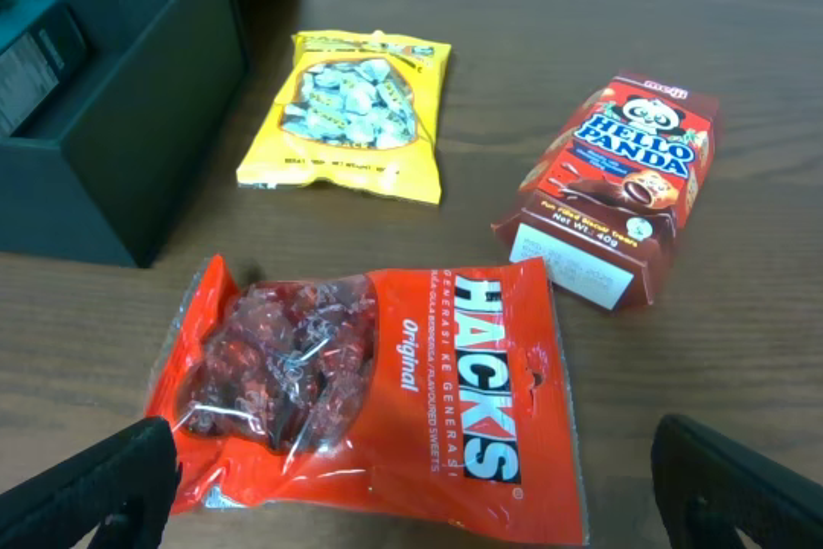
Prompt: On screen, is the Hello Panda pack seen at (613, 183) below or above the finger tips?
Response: above

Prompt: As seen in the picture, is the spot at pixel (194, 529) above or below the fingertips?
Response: below

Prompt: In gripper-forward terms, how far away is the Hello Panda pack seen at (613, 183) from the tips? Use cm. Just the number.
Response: 15.9

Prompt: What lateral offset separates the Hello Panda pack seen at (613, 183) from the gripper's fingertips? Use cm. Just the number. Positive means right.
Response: 9.7

